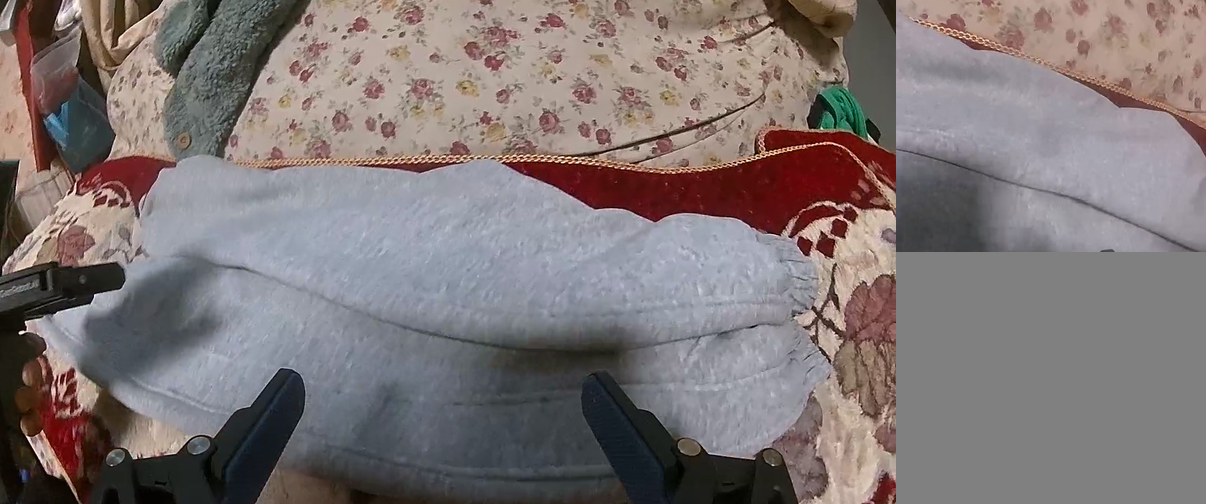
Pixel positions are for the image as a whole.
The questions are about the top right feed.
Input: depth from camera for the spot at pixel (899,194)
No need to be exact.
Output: 162 millimeters
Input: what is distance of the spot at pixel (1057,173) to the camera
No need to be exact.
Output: 222 millimeters
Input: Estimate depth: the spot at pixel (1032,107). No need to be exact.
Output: 336 millimeters
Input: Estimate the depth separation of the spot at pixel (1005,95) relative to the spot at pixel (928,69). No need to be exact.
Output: 49 millimeters
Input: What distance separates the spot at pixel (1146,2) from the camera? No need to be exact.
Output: 424 millimeters
